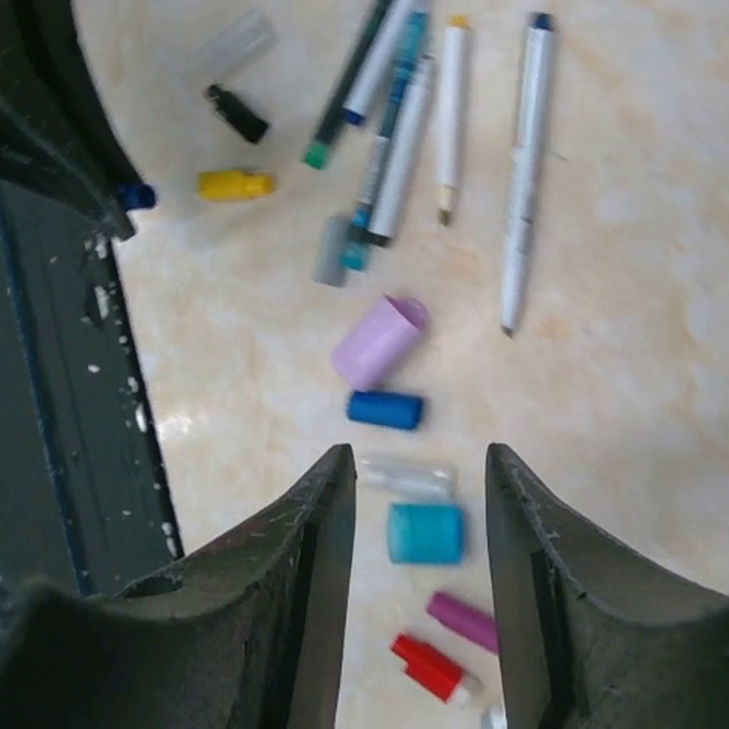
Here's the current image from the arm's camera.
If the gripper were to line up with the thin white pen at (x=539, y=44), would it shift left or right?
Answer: Right
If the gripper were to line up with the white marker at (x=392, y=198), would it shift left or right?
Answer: Left
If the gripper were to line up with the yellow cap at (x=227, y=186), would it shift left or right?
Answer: Left
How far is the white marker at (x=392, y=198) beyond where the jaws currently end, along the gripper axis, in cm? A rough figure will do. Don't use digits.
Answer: Sixteen centimetres
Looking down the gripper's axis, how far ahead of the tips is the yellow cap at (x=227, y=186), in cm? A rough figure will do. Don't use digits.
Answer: Eighteen centimetres
